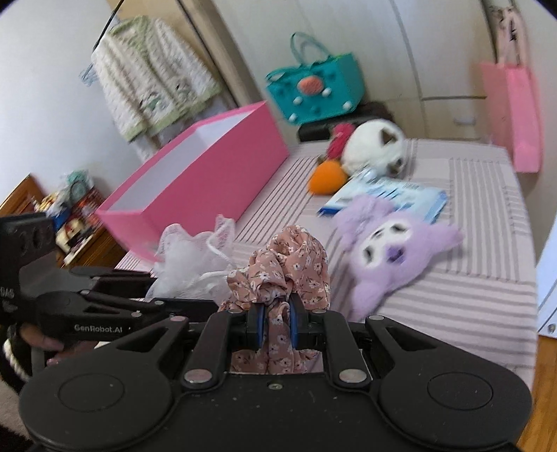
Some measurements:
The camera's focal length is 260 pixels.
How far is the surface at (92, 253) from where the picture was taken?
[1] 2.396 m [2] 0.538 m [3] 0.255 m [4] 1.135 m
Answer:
[4] 1.135 m
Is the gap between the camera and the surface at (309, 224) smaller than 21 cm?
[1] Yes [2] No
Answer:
[2] No
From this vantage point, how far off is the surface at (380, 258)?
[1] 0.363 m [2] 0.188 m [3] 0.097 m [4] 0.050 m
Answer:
[2] 0.188 m
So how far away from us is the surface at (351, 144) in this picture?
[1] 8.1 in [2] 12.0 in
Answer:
[2] 12.0 in
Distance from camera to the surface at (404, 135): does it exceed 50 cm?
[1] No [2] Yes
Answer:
[2] Yes
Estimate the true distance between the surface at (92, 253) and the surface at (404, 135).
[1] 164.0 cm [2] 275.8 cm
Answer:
[1] 164.0 cm
